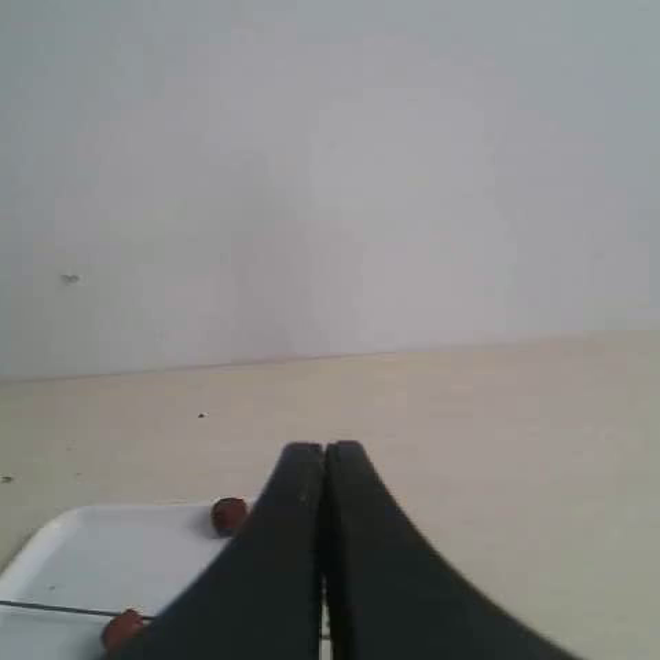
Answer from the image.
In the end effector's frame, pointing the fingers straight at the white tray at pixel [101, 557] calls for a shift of 14 centimeters to the left and 25 centimeters down.
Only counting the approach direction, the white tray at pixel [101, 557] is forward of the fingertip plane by 27 centimeters.
